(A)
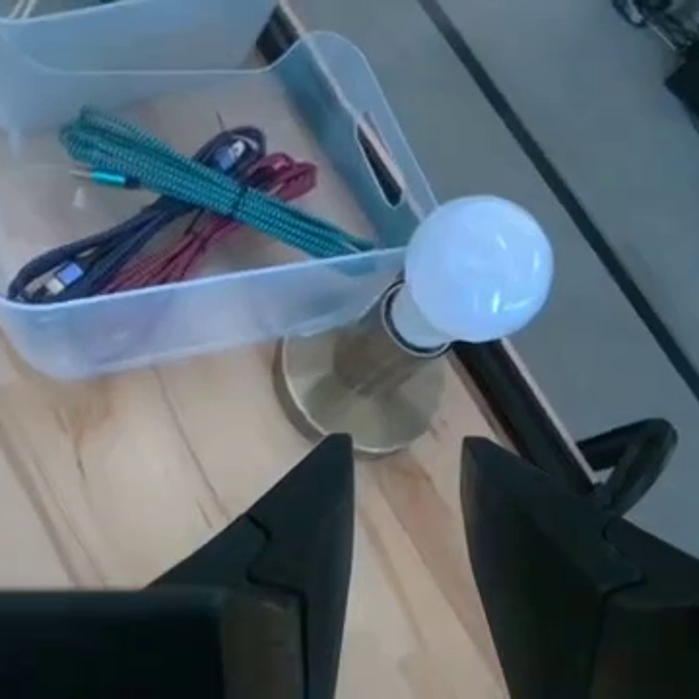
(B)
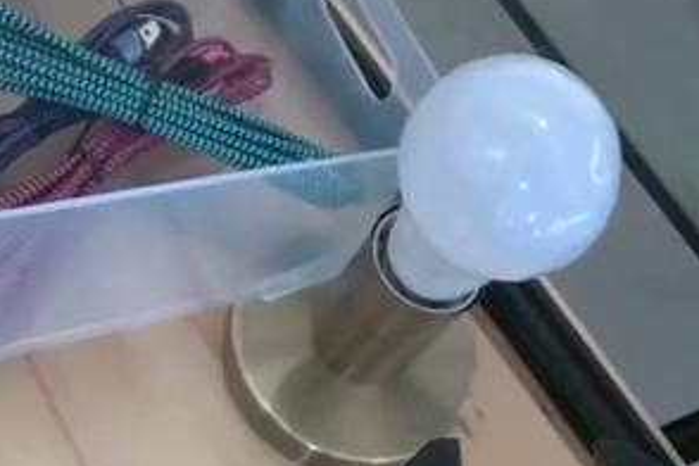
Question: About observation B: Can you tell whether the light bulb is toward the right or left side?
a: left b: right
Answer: b

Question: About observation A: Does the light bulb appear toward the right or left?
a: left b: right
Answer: b

